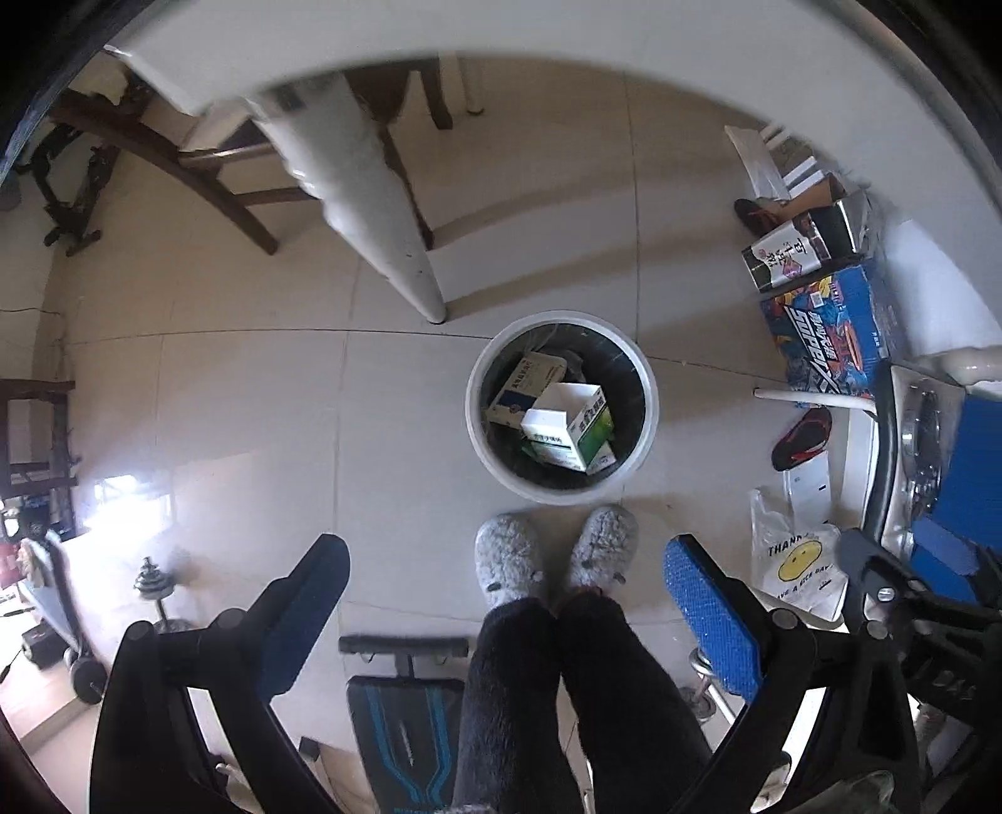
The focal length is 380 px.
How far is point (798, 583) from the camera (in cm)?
67.2
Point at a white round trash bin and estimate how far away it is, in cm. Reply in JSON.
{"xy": [617, 365], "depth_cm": 52.4}
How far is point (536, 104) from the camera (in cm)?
72.0
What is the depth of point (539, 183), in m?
0.728
